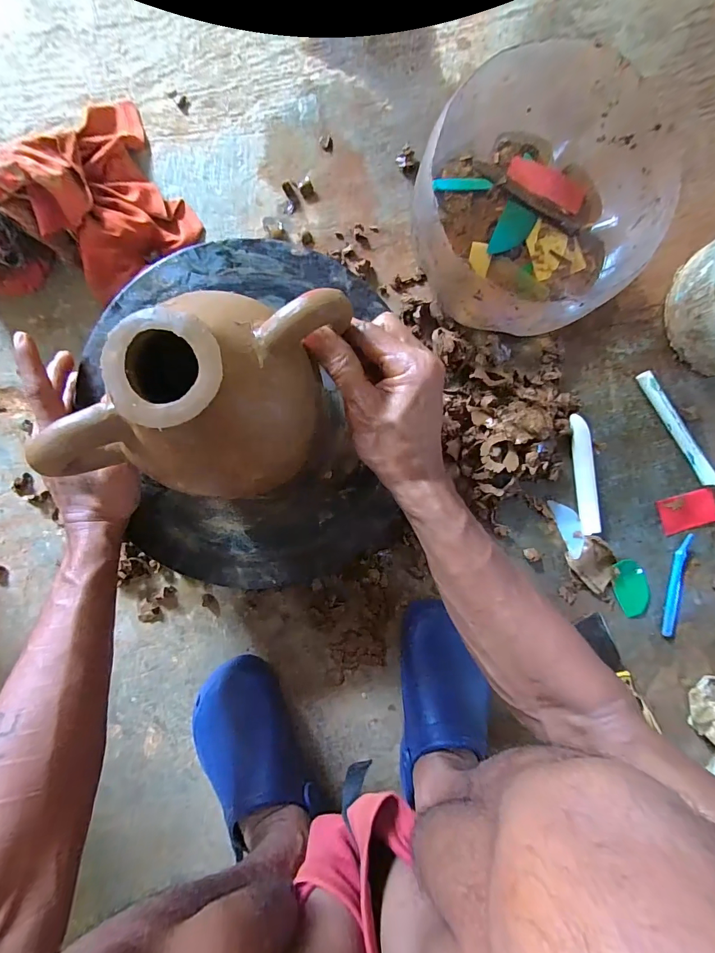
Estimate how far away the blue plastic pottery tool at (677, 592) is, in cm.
50.5
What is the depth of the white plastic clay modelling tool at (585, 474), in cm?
48.9
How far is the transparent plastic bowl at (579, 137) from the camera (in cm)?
42.2
